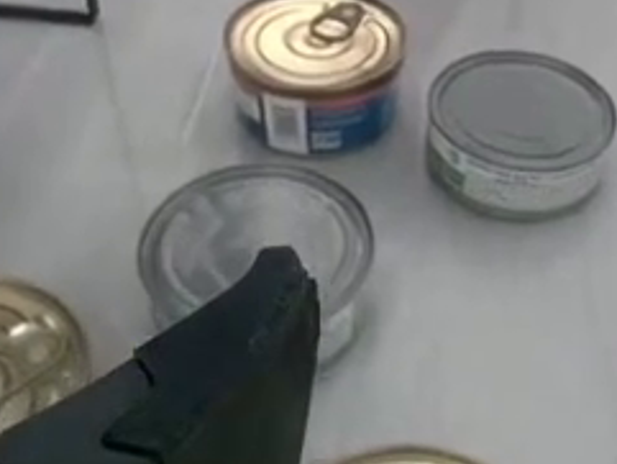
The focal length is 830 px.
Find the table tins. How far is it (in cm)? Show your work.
Pixel: (520, 134)
Opposite edges: (426, 135), (613, 135)
Apparent span = 613 - 426 = 187 px
Physical span: about 8.3 cm
Distance = focal length * physical span / apparent span = 830 * 8.3 / 187 = 36.8 cm
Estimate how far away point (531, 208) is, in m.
0.37
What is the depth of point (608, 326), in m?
0.33
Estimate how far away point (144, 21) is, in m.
0.47
